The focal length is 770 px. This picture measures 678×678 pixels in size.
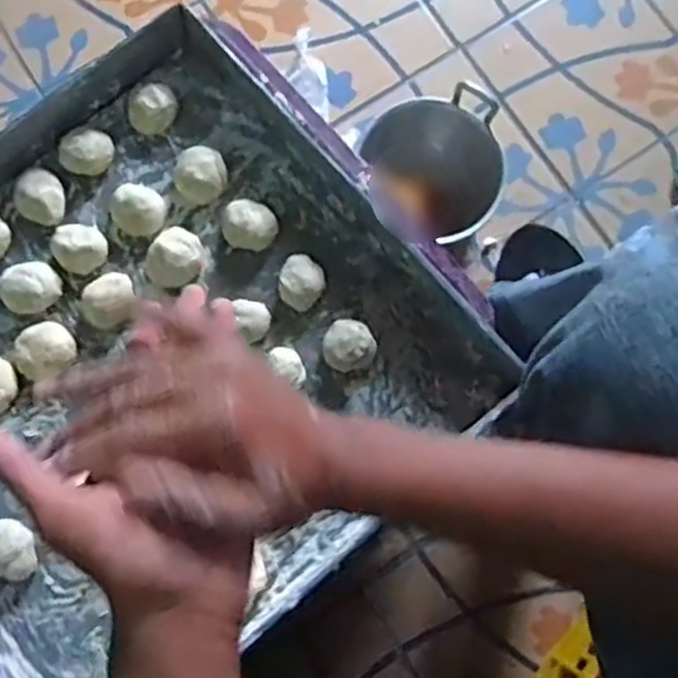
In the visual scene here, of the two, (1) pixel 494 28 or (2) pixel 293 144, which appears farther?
(1) pixel 494 28

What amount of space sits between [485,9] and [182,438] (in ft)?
2.914

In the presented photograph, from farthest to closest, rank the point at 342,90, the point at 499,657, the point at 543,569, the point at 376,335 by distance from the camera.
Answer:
the point at 342,90 > the point at 499,657 > the point at 376,335 > the point at 543,569

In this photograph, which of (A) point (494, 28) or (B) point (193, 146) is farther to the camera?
(A) point (494, 28)

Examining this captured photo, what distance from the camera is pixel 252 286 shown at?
2.168 feet

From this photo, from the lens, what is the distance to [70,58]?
3.261 feet

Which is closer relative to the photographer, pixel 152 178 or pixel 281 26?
pixel 152 178

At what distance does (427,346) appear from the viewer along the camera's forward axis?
65.8 cm

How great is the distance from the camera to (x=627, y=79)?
101.9 centimetres

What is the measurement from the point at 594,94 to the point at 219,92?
0.548 meters

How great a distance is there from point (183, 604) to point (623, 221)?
2.697ft

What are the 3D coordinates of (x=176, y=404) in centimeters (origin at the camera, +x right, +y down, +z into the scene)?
(-7.5, 3.0, 34.8)

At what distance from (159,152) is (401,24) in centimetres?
48.2

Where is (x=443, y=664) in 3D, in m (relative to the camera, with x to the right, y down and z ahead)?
(0.121, 0.380, 0.893)

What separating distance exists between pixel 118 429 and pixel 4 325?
0.366 m

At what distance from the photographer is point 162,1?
1019 mm

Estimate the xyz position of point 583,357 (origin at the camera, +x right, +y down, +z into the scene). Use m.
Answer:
(0.134, 0.010, 0.427)

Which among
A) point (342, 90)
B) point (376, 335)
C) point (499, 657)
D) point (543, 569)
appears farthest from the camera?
point (342, 90)

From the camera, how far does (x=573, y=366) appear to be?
432 millimetres

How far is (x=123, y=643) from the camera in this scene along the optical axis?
32.7 cm

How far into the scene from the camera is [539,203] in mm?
984

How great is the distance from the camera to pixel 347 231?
2.202 ft

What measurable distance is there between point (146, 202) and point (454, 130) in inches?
15.66
